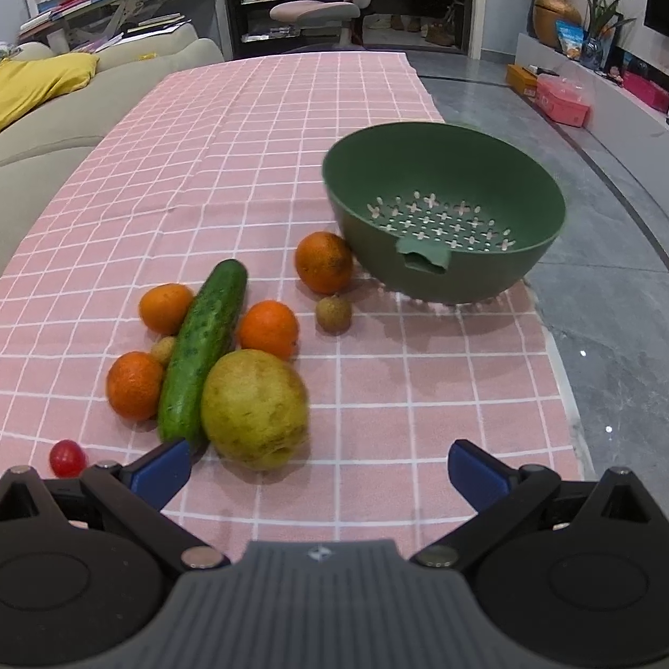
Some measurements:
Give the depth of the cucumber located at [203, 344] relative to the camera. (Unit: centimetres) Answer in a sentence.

The distance between the lens and the cucumber located at [203, 344] is 24.6 cm.

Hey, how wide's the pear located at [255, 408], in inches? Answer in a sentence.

To grasp the pear located at [255, 408], the gripper must open about 2.4 in.

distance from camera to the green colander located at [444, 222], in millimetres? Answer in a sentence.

The green colander located at [444, 222] lies at roughly 358 mm from the camera.

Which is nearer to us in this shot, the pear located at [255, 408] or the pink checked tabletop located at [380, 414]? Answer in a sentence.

In the comparison between the pear located at [255, 408] and the pink checked tabletop located at [380, 414], the closer to the camera is the pear.

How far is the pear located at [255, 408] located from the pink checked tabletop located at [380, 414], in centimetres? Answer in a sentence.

Taking depth into account, the pear located at [255, 408] and the pink checked tabletop located at [380, 414] are 9.1 cm apart.

